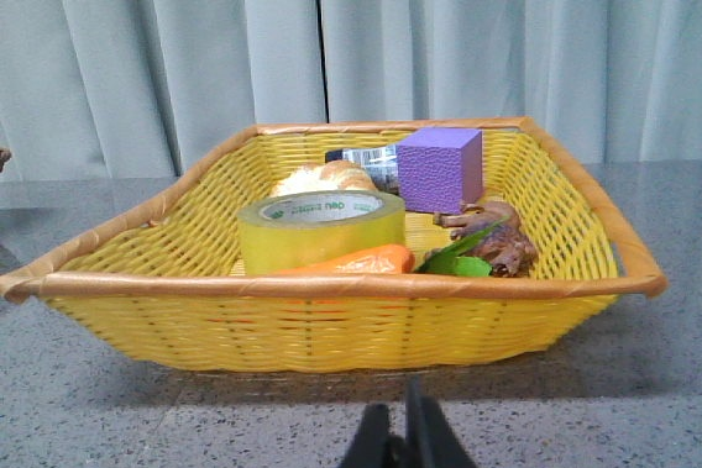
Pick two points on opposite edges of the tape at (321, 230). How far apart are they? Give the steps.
Actual size ≈ 10.6 cm
Edges: (239, 242), (403, 206)
Size in pixels = √((403 − 239)² + (242 − 206)²) = 168 px
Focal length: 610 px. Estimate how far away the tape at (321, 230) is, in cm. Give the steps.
Depth = focal length × actual size / size in pixels = 610 × 10.6 / 168 = 38.5 cm
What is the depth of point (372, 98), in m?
0.729
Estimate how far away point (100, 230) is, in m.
0.345
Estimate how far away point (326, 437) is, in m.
0.271
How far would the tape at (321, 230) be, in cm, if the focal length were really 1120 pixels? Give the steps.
Depth = focal length × actual size / size in pixels = 1120 × 10.6 / 168 = 70.7 cm
